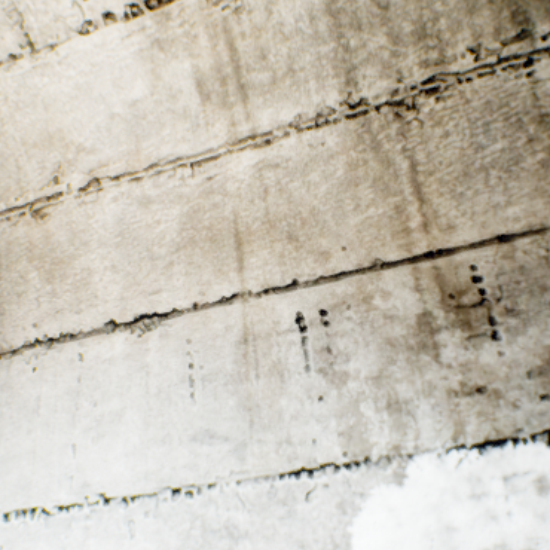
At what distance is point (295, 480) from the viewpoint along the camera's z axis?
0.75 meters

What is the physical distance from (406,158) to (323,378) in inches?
17.5

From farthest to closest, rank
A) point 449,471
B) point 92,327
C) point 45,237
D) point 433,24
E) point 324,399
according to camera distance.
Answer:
point 45,237 > point 92,327 > point 433,24 > point 324,399 > point 449,471

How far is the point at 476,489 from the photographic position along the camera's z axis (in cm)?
66

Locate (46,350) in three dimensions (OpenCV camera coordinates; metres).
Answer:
(-0.48, 0.17, 1.04)

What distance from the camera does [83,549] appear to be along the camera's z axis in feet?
2.69

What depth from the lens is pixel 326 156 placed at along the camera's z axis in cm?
95

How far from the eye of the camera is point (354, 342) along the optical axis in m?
0.82

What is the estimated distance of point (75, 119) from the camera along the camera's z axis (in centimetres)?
111

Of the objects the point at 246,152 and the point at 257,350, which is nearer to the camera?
the point at 257,350

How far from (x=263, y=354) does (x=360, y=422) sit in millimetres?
216

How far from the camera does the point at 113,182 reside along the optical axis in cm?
109

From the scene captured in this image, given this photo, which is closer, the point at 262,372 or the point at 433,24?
the point at 262,372

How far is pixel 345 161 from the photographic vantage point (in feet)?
3.09

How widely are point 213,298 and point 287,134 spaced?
1.19 feet

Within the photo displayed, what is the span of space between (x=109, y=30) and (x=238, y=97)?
1.02 feet

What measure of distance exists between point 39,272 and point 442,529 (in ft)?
3.17

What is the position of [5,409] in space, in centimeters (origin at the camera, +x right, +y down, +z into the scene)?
(-56, 29, 101)

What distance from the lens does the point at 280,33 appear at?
98cm

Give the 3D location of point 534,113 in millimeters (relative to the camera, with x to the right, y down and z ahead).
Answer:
(471, -288, 853)

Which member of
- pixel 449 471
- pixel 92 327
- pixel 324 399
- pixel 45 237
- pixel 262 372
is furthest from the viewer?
pixel 45 237

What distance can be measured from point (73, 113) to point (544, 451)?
44.5 inches

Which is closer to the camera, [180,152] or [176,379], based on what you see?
[176,379]
